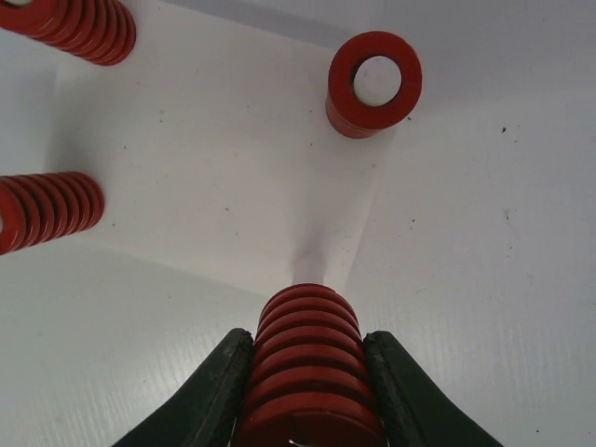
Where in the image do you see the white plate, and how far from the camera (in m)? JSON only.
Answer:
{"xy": [214, 168], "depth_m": 0.183}

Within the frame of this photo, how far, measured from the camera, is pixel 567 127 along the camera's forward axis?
0.180m

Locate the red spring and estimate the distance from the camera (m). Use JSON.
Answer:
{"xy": [305, 326], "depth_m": 0.091}

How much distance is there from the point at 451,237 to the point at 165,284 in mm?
155

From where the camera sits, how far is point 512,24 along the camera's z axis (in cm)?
17.2

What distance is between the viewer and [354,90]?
11.9 centimetres

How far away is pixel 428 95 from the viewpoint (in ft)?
0.586

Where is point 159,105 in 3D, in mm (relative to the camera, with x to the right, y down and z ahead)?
(-69, -59, 178)

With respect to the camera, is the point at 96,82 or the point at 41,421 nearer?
the point at 96,82

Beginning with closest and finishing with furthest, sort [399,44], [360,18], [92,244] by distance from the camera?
[399,44], [360,18], [92,244]

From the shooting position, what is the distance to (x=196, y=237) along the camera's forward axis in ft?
0.623

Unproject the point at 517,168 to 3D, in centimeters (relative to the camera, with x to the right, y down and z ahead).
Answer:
(11.1, -2.9, 18.4)

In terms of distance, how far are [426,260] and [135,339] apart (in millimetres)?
167

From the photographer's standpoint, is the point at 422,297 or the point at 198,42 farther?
the point at 422,297

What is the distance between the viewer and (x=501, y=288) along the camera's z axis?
19.5 cm

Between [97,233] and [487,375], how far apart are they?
0.228 meters

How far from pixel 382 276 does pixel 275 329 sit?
113 mm

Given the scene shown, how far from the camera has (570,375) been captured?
20.3 cm

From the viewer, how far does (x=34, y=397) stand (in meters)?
0.213
